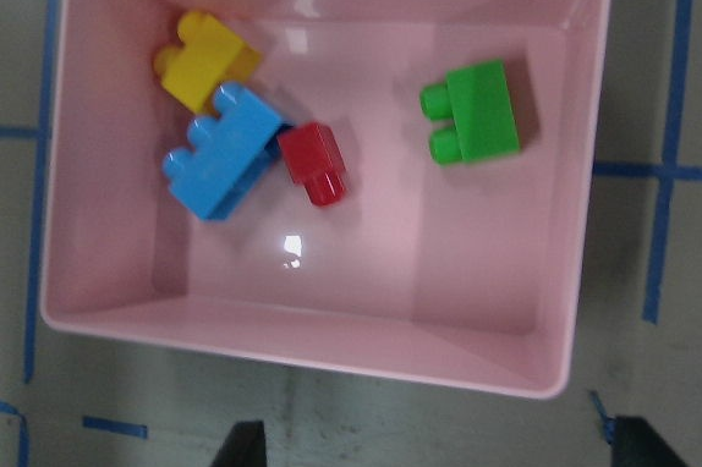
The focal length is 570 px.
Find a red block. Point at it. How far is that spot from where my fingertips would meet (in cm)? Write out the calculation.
Where the fingertips would meet: pixel (435, 432), depth ≈ 16.0 cm
Red block: pixel (308, 147), depth ≈ 39.2 cm
Forward = object depth − fingertip depth = 39.2 − 16.0 = 23.2 cm
Right of the fingertips ≈ -7.0 cm
Down from the fingertips ≈ -11.3 cm
Total distance = √(forward² + right² + down²) = √(23.2² + (-7.0)² + (-11.3)²) = 26.7 cm
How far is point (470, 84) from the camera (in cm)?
37.3
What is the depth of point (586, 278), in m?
0.396
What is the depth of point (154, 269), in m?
0.454
